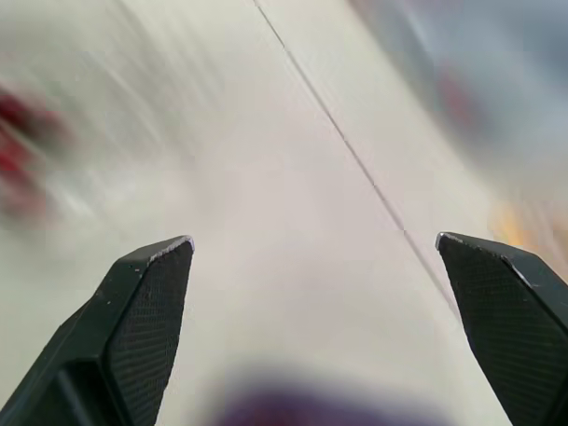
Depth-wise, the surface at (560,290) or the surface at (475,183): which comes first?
The surface at (560,290).
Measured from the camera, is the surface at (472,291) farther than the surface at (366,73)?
No.
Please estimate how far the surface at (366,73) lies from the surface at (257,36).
Around 12.2 cm.
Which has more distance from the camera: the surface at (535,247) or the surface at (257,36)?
The surface at (257,36).
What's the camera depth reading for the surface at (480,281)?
Around 8.2 cm.
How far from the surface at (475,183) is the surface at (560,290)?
Around 31.4 cm.
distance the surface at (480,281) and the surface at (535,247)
Around 26.6 cm.
